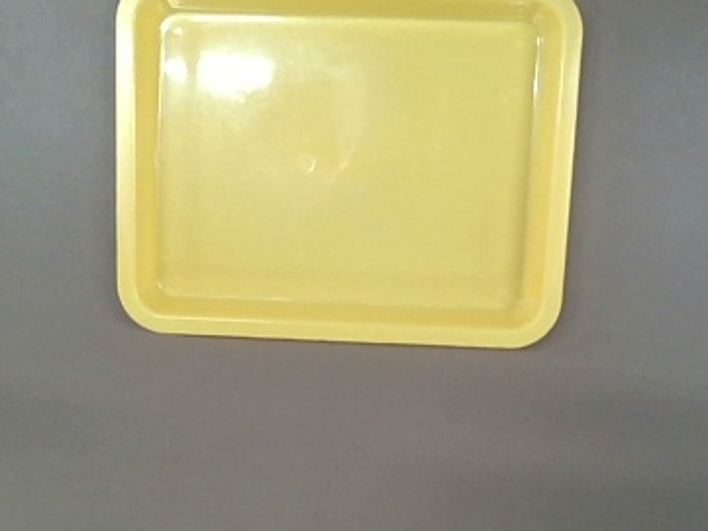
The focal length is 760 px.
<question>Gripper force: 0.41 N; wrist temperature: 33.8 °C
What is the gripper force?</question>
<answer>The gripper force is 0.41 N.</answer>
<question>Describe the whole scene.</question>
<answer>A shiny yellow tray lies on a plain grey surface, with its far edge at the top of the view. Bright light reflects off its upper left part. Nothing is in the tray, and the surface around it is bare.</answer>
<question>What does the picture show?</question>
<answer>An empty yellow tray with rounded corners sits on a plain grey surface.</answer>
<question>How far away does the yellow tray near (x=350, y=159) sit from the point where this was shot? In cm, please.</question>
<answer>Depth: 58.7 cm.</answer>
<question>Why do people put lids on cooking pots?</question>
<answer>A lid keeps heat and steam in, so food cooks faster.</answer>
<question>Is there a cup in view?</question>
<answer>No, there is no cup in view.</answer>
